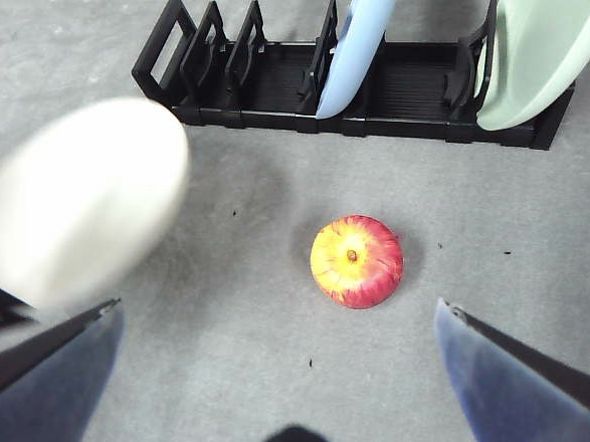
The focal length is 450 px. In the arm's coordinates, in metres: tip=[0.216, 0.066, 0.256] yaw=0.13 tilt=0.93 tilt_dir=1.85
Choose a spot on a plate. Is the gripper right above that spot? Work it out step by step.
Plate: pixel (76, 215)
Spot straight below the gripper: (348, 425)
Offset right in the picture ~ -0.193 m
Offset up in the picture ~ 0.138 m
Picture right, in the arm's axes = (cos(yaw), sin(yaw)) = (cos(0.13), sin(0.13)) = (0.992, 0.130)
Picture up, in the arm's axes = (-sin(yaw), cos(yaw)) = (-0.130, 0.992)
Move = offset right * picture right + offset up * picture up = -0.193 * (0.992, 0.130) + 0.138 * (-0.130, 0.992) = (-0.209, 0.112) m
Target = tip + move = (0.216, 0.066) + (-0.209, 0.112) = (0.007, 0.178) m
Distance to move = sqrt((-0.209)**2 + 0.112**2) = 0.237 m
Lined up (within 0.02 m)? 0.237 >= 0.02, so no
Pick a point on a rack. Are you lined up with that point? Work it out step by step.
Rack: pixel (263, 79)
Spot straight below the gripper: (348, 425)
Offset right in the picture ~ -0.075 m
Offset up in the picture ~ 0.363 m
Picture right, in the arm's axes = (cos(yaw), sin(yaw)) = (cos(0.13), sin(0.13)) = (0.992, 0.130)
Picture up, in the arm's axes = (-sin(yaw), cos(yaw)) = (-0.130, 0.992)
Move = offset right * picture right + offset up * picture up = -0.075 * (0.992, 0.130) + 0.363 * (-0.130, 0.992) = (-0.122, 0.350) m
Target = tip + move = (0.216, 0.066) + (-0.122, 0.350) = (0.094, 0.416) m
Distance to move = sqrt((-0.122)**2 + 0.350**2) = 0.371 m
Lined up (within 0.02 m)? 0.371 >= 0.02, so no
